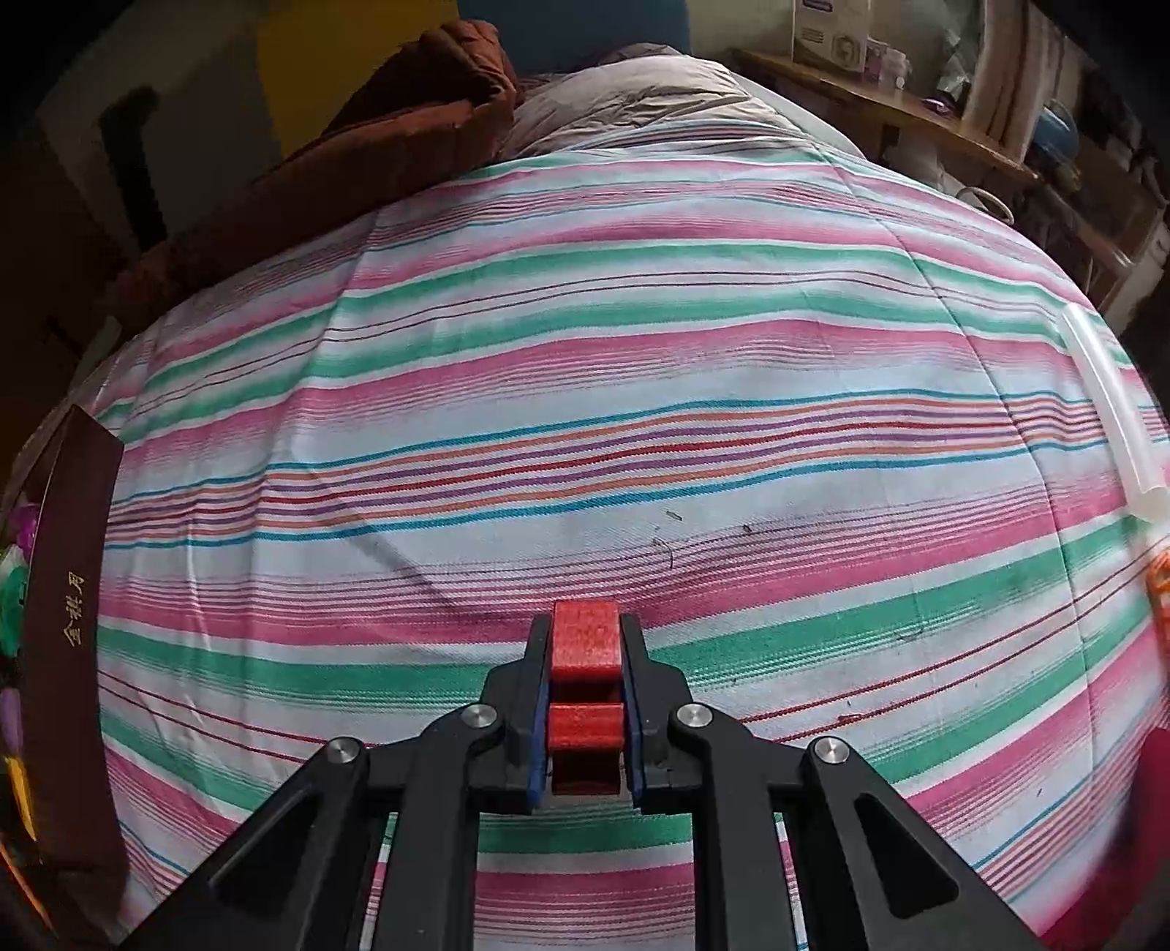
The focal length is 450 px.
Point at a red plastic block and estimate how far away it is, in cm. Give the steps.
Location: (586, 635)
Edges: (552, 647), (620, 646)
Apparent size = √((620 - 552)² + (647 - 646)²) = 68 px
Actual size ≈ 1.5 cm
Depth = focal length · actual size / apparent size = 450 · 1.5 / 68 = 9.9 cm
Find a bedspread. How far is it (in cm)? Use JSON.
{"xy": [733, 381], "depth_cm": 15.2}
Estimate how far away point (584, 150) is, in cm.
25.5
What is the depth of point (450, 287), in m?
0.190
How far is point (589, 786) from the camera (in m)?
0.088
